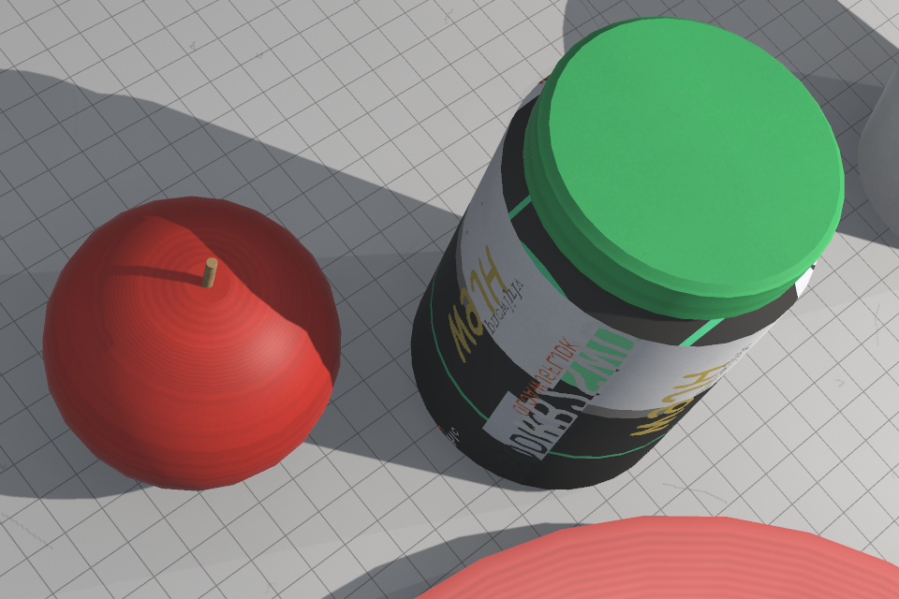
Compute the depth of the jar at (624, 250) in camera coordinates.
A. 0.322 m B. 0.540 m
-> A
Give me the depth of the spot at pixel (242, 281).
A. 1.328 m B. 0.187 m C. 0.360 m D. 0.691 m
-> C
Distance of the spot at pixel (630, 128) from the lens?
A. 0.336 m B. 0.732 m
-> A
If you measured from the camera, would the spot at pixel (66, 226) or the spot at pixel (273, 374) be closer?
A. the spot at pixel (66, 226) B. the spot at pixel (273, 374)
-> B
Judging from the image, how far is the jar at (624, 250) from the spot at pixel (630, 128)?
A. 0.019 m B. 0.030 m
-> B
